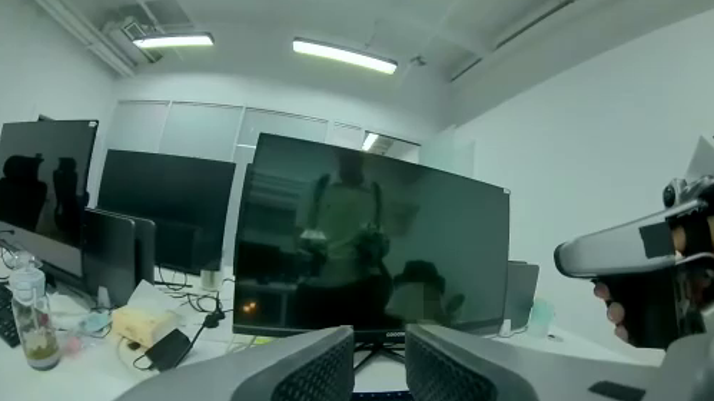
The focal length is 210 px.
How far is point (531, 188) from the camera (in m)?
1.601
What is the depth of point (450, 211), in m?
0.461
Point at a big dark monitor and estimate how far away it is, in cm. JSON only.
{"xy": [368, 244], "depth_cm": 39.8}
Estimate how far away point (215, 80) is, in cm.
230.9
